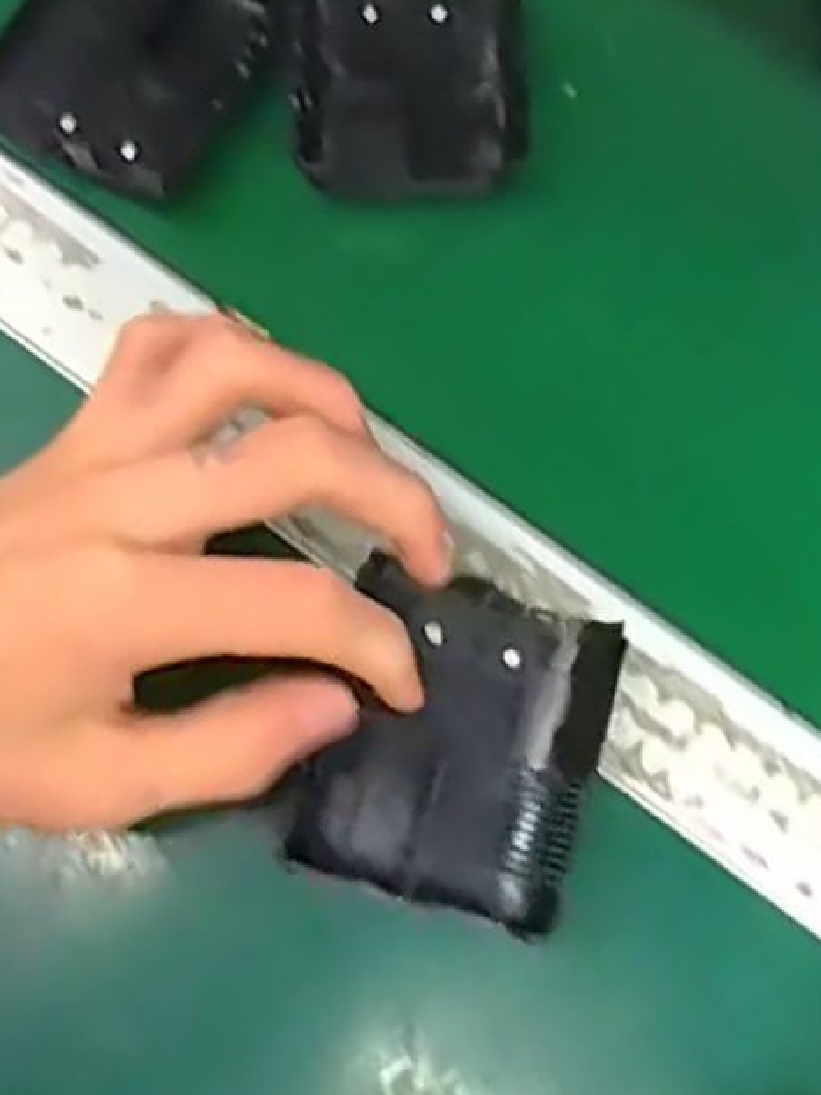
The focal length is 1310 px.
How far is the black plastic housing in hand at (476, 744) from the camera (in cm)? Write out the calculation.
Edges: (500, 587), (398, 900)
Actual size ~ 8.2 cm
Size in the image = sqrt((500 - 398)**2 + (900 - 587)**2) = 329 px
Distance from the camera = focal length * actual size / size in the image = 1310 * 8.2 / 329 = 32.7 cm
